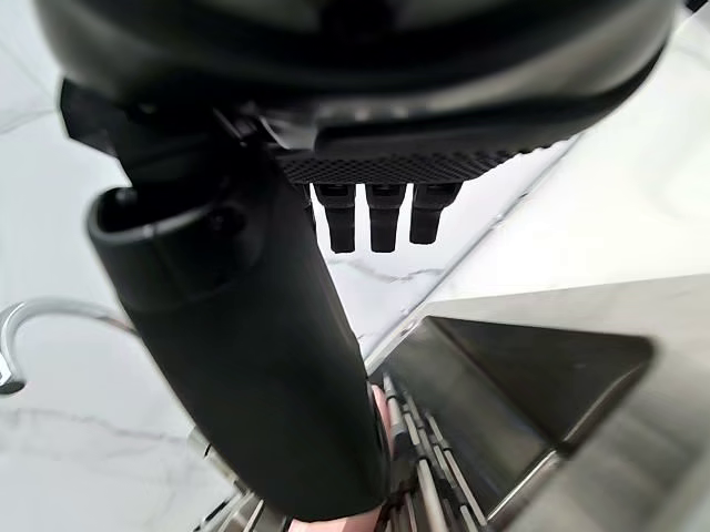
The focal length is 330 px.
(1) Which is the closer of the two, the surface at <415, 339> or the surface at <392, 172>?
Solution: It's the surface at <392, 172>.
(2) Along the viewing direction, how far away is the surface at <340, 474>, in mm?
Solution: 78 millimeters, roughly.
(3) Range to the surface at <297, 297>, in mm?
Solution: Approximately 60 millimeters.
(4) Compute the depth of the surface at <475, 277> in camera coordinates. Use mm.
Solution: Looks like 506 millimeters.
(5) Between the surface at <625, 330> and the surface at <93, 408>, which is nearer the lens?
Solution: The surface at <625, 330> is closer to the camera.
